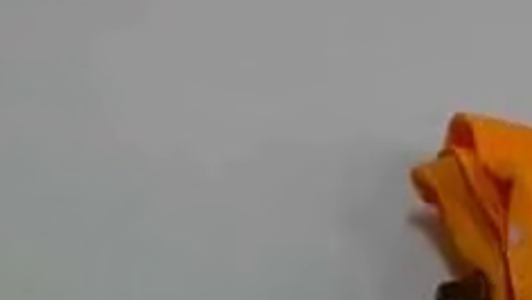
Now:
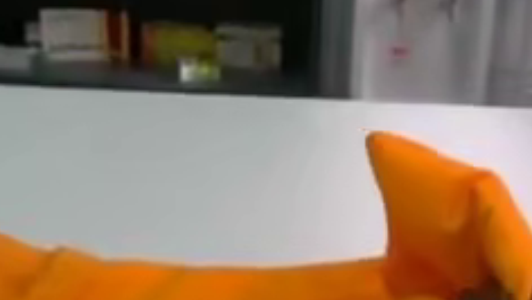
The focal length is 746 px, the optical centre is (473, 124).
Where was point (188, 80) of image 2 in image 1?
out of view
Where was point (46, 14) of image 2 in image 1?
out of view
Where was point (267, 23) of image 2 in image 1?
out of view
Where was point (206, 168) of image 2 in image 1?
out of view
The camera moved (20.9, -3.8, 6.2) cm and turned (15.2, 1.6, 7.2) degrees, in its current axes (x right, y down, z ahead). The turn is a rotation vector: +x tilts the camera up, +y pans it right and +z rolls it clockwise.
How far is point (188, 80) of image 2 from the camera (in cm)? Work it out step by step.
In image 1: out of view, so can't triangulate
Estimated depth ≈ 156.5 cm
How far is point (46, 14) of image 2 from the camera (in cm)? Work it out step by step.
In image 1: out of view, so can't triangulate
Estimated depth ≈ 160.1 cm
